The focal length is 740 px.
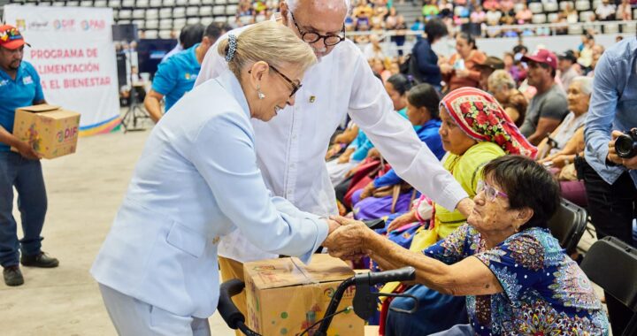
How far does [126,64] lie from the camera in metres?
13.8

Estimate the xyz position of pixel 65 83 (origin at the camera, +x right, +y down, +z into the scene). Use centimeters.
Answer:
(-355, -119, 1043)

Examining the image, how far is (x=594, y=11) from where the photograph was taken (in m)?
16.6

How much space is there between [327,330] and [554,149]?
12.4ft

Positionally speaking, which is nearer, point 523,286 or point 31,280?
point 523,286

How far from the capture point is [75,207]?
7031mm

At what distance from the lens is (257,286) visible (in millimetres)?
1776

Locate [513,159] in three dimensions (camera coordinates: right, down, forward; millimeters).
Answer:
(556, -24, 2113)

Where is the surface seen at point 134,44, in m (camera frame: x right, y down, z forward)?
(-3.68, -2.47, 14.84)

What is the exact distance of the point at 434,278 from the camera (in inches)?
79.3

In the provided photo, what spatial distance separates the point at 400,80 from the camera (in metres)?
5.62

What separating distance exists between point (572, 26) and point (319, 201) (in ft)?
43.1

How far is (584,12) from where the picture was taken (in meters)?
16.3

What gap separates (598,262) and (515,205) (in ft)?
1.77

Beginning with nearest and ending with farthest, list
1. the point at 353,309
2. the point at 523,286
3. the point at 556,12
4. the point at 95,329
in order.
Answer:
the point at 353,309 < the point at 523,286 < the point at 95,329 < the point at 556,12

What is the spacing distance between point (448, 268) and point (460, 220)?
1139 mm

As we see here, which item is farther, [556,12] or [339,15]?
[556,12]

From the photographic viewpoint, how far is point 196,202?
5.41 feet

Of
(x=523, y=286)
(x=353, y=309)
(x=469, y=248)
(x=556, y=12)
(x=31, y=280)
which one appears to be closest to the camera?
(x=353, y=309)

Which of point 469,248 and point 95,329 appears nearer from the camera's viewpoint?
point 469,248

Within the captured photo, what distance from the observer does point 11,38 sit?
14.9ft

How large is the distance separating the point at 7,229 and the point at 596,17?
14.1 meters

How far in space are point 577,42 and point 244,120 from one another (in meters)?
12.7
